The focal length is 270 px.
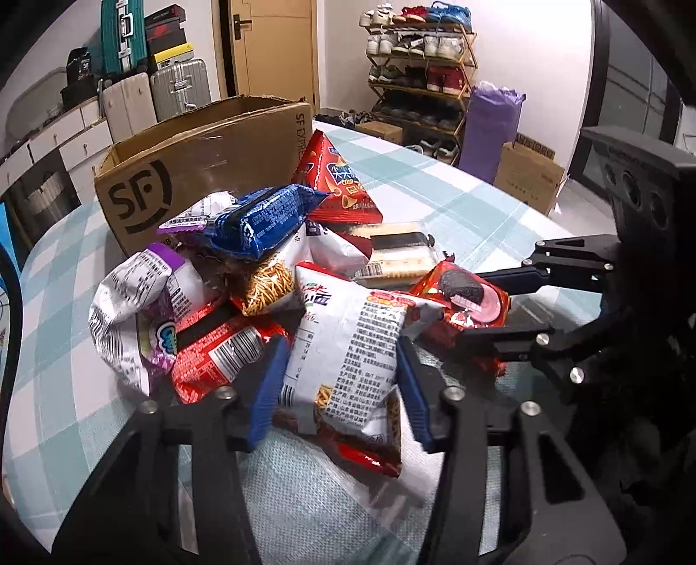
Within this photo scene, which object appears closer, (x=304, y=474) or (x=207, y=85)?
(x=304, y=474)

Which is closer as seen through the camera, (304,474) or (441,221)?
(304,474)

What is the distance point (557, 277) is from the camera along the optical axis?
0.441 feet

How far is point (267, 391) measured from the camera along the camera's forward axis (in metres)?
0.082

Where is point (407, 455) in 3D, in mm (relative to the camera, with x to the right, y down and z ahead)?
(37, 100, 118)

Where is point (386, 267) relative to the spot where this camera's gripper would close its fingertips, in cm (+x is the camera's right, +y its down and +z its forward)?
(3.3, -3.8, 5.6)

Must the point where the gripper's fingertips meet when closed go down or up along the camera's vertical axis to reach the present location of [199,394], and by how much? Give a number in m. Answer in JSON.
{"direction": "down", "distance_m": 0.032}

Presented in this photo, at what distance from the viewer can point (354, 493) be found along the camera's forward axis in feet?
0.342

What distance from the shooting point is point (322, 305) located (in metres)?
0.117

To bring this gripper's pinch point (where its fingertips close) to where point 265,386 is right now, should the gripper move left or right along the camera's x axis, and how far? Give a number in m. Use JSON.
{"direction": "left", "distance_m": 0.025}

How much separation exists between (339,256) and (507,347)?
11.1 cm

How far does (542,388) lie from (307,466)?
158mm

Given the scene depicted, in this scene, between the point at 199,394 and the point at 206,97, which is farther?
the point at 206,97

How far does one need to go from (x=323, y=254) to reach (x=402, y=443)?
0.124 m

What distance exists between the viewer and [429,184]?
32.8 centimetres

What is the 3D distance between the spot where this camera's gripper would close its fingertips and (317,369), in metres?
0.026

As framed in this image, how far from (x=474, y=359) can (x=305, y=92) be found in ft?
8.733

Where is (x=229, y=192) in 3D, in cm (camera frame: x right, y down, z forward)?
(-10.6, -7.7, 23.6)

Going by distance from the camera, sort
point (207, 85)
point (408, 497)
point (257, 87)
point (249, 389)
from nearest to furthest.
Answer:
point (249, 389), point (408, 497), point (207, 85), point (257, 87)

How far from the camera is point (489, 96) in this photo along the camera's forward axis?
1017 millimetres

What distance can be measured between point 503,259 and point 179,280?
10.50 inches

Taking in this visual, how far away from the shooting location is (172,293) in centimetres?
12.7

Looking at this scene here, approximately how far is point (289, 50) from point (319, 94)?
24.50 inches

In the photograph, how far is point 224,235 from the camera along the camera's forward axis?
14.0cm

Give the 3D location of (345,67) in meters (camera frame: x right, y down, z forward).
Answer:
(0.052, -1.853, 1.906)

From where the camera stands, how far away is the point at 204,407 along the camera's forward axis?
6.3 cm

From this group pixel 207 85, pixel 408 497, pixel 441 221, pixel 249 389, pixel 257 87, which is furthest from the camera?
pixel 257 87
